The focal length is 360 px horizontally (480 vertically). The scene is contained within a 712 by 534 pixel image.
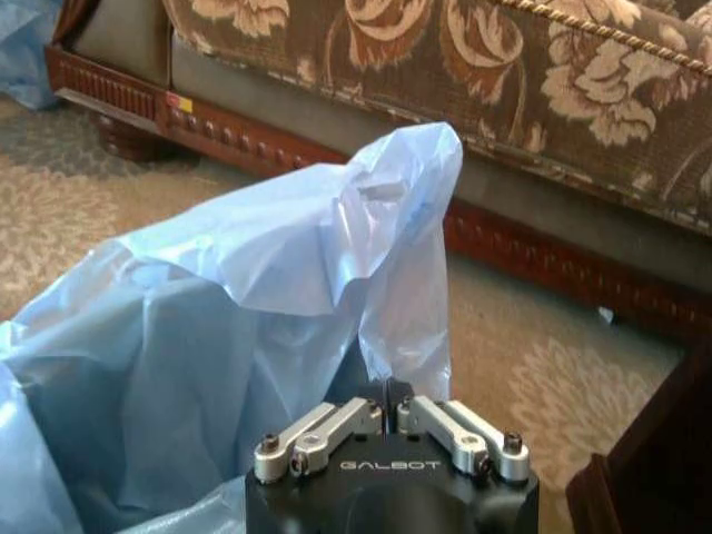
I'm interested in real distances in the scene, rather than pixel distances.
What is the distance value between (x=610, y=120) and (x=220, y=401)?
2.119 ft

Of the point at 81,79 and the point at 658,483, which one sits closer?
the point at 658,483

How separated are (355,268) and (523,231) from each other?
0.646 m

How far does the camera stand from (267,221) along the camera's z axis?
0.209 metres

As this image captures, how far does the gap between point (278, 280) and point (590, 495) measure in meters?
0.514

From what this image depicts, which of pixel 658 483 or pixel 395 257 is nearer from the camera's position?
pixel 395 257

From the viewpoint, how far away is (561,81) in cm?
56.7

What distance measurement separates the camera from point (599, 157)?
589mm

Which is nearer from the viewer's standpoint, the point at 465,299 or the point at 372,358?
the point at 372,358

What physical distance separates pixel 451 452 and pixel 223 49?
26.02 inches

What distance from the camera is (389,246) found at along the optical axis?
21.7cm

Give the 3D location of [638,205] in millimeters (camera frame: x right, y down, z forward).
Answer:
(479, -90, 618)

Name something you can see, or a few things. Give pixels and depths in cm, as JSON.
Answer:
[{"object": "bag", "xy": [256, 289], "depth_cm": 20.0}]

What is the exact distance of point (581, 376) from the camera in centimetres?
71.6

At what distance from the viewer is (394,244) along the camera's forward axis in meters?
0.221

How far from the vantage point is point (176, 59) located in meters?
0.728

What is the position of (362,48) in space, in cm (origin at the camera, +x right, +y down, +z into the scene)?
(0.4, -27.7, 58.8)

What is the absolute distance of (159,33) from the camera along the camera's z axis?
0.707m
